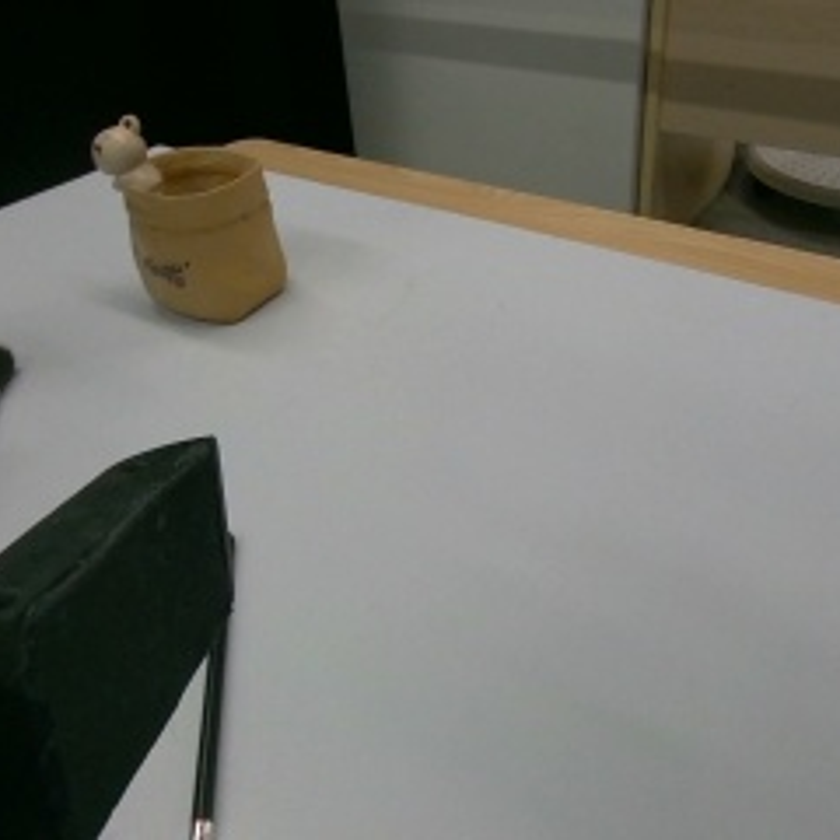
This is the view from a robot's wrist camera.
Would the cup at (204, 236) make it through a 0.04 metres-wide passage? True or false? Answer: false
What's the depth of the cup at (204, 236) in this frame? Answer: approximately 0.397 metres
